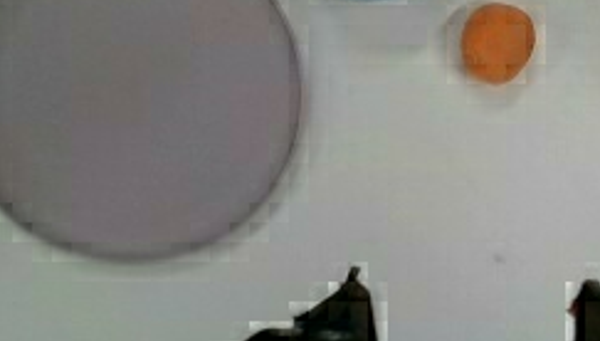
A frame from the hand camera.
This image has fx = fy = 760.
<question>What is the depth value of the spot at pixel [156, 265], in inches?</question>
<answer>about 22.4 in</answer>
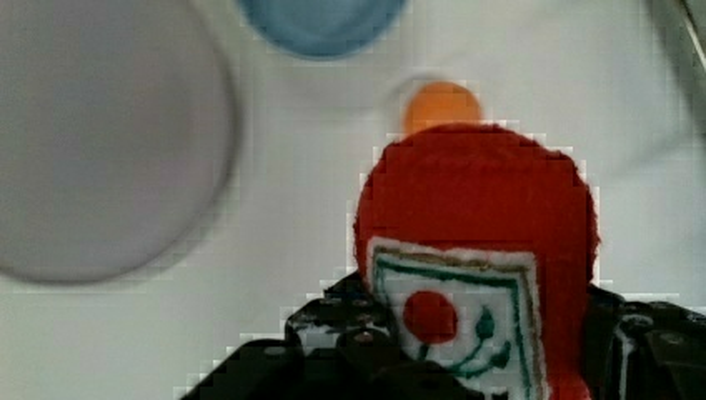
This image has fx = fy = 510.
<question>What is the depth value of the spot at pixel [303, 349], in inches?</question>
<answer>about 4.5 in</answer>
